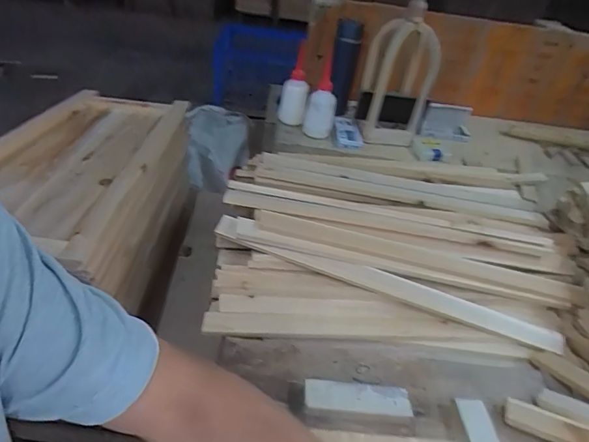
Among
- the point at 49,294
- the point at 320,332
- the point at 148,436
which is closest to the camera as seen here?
the point at 49,294

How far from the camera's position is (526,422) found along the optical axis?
1.384 feet

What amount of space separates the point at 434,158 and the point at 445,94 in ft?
0.858

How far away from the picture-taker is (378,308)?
0.526 meters

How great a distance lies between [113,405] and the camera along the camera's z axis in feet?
0.836

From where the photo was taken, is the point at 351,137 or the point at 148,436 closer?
the point at 148,436

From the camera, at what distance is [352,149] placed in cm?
92.3

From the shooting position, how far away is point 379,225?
0.559 m

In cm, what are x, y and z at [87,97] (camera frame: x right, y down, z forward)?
(-39.2, -23.4, 79.4)

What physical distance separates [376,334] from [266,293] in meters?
0.143

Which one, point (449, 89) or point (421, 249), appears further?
point (449, 89)

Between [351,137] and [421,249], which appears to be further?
[351,137]

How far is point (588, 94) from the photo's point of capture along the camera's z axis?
1.118 m

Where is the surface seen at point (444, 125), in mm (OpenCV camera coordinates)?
(379, -241, 1058)

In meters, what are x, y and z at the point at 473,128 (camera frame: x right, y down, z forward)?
(0.461, -0.239, 1.079)

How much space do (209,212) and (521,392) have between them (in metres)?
0.719

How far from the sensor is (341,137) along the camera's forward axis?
0.963 meters

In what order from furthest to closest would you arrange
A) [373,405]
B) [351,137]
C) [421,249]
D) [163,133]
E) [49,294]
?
[351,137] > [163,133] > [421,249] > [373,405] > [49,294]

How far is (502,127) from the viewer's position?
1081 mm

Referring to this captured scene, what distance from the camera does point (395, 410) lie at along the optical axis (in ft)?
1.358

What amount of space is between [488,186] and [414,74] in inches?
15.95

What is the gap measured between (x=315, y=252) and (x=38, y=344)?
1.103 ft

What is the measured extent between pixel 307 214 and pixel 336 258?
0.223 feet
